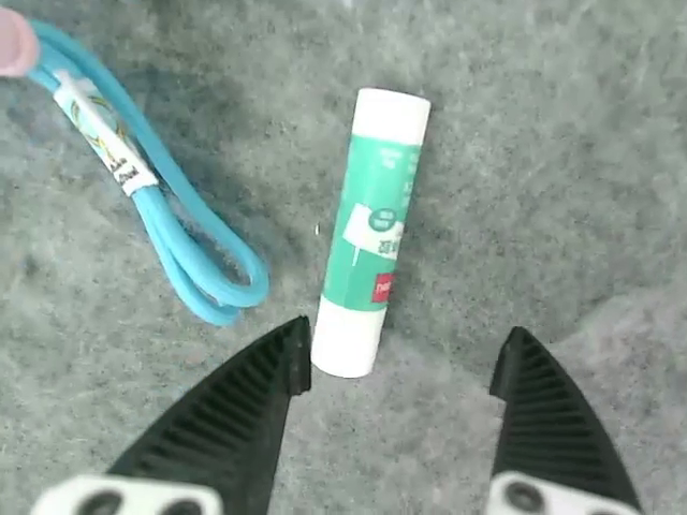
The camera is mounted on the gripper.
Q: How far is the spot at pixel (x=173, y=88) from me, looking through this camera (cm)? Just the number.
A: 14.1
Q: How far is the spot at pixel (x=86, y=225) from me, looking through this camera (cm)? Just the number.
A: 15.1
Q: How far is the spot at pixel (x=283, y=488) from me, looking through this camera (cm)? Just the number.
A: 17.9
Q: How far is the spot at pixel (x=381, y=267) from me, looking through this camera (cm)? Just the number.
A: 14.2
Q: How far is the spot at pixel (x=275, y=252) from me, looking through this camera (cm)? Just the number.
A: 15.4
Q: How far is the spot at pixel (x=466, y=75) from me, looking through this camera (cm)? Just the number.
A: 14.1
